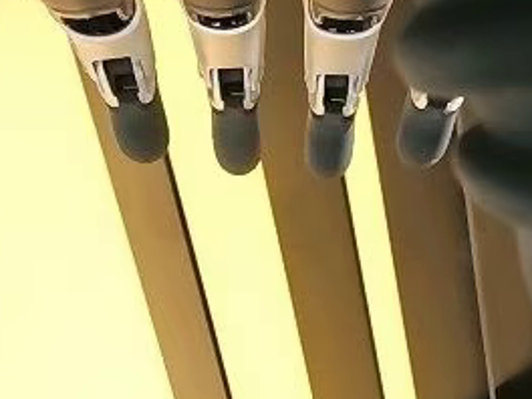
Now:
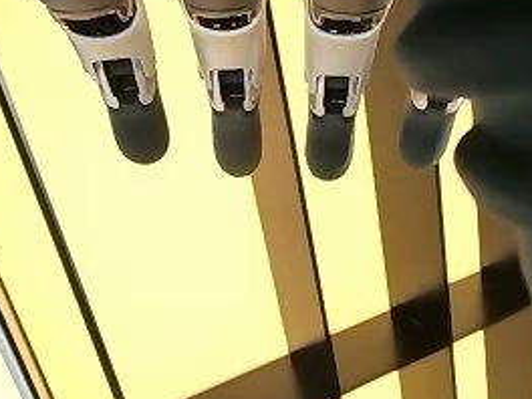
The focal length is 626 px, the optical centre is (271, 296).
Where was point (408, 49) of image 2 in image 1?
on the gripper
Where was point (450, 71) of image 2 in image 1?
on the gripper
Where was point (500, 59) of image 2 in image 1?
on the gripper
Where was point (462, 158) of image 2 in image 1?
on the gripper
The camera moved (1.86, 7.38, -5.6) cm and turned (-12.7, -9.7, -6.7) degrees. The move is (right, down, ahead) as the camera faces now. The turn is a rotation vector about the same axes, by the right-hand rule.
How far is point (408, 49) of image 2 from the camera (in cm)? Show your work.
Same point in image 1: it moves with the camera, so can't triangulate
Depth by eye ≈ 6.6 cm
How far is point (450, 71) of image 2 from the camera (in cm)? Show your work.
Same point in image 1: it moves with the camera, so can't triangulate
Depth by eye ≈ 6.3 cm
